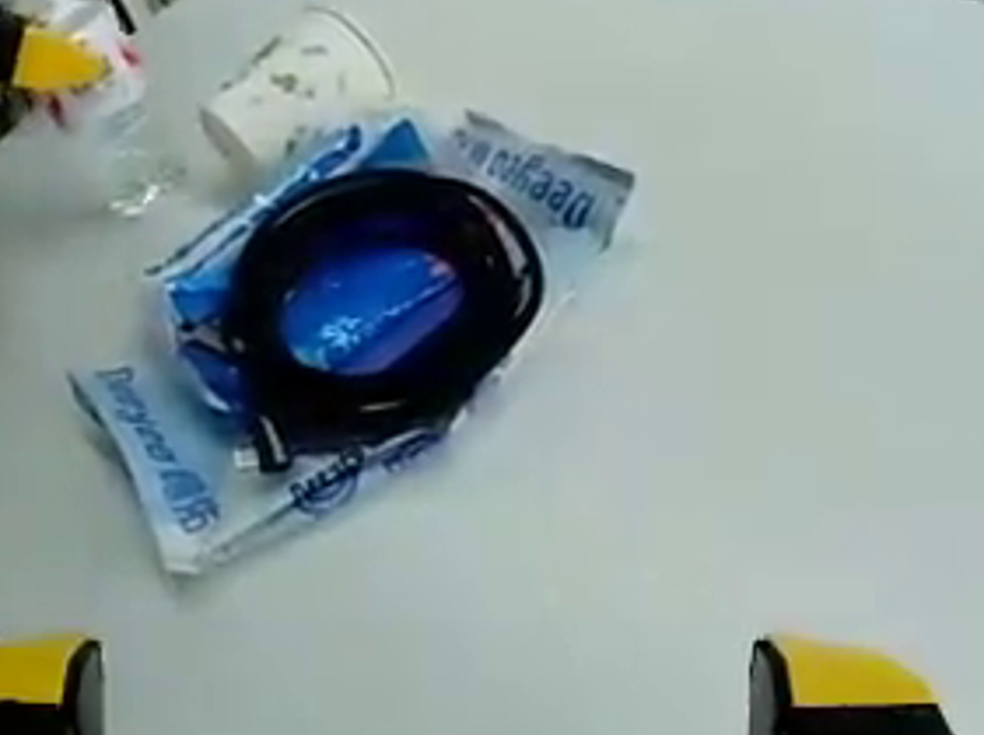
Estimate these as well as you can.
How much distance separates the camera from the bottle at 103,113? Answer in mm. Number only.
341

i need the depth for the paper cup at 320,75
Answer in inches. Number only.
13.3

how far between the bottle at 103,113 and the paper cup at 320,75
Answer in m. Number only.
0.112

